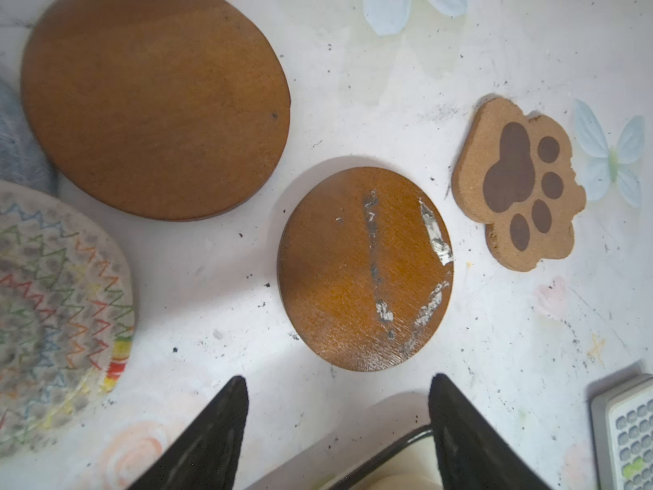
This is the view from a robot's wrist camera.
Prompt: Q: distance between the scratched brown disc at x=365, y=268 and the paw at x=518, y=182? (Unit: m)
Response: Approx. 0.14 m

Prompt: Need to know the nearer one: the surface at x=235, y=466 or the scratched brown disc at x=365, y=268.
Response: The surface at x=235, y=466

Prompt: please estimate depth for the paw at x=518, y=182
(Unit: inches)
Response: Approx. 8 in

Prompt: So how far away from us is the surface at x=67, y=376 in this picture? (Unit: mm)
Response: Approx. 124 mm

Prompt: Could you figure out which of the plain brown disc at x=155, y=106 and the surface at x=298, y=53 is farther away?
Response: The surface at x=298, y=53

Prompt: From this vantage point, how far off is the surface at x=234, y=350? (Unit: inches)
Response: Approx. 6 in

